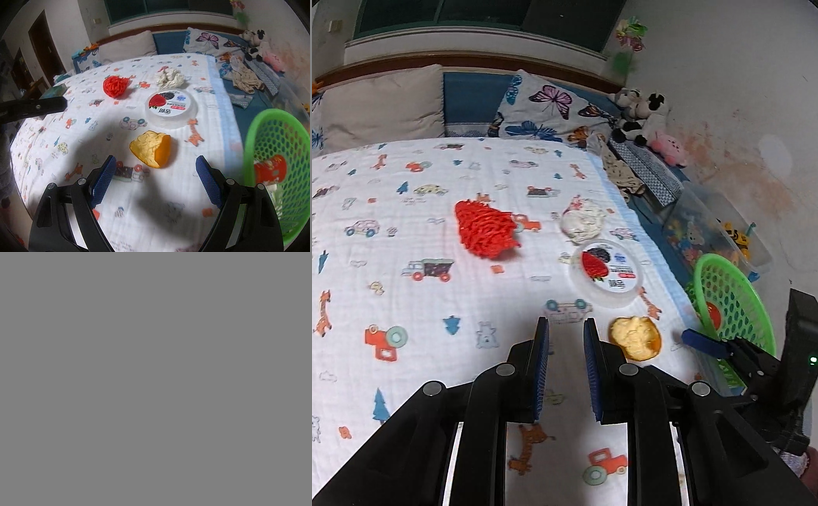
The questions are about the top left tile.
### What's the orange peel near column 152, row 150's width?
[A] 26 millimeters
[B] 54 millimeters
[B] 54 millimeters

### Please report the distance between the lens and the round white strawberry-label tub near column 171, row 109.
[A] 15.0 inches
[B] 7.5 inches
[B] 7.5 inches

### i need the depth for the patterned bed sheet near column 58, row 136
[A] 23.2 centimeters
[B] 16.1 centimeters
[A] 23.2 centimeters

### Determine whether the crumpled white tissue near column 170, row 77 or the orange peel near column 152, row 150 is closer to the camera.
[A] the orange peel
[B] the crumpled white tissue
[A] the orange peel

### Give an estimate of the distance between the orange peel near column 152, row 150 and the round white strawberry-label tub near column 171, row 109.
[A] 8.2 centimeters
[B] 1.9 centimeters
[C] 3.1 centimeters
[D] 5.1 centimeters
[A] 8.2 centimeters

